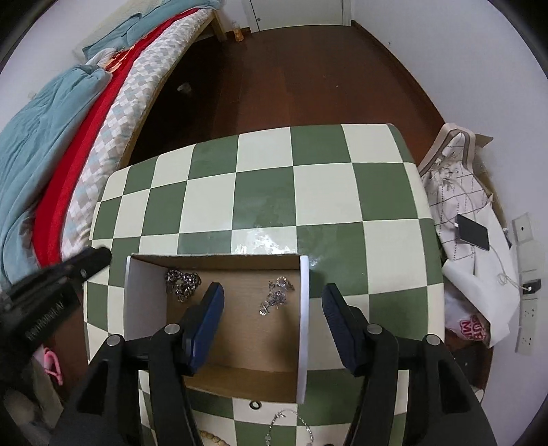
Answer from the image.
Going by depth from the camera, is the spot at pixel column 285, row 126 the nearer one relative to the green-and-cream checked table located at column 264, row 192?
no
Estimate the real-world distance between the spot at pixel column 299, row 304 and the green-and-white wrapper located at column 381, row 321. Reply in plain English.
I can't see the green-and-white wrapper here.
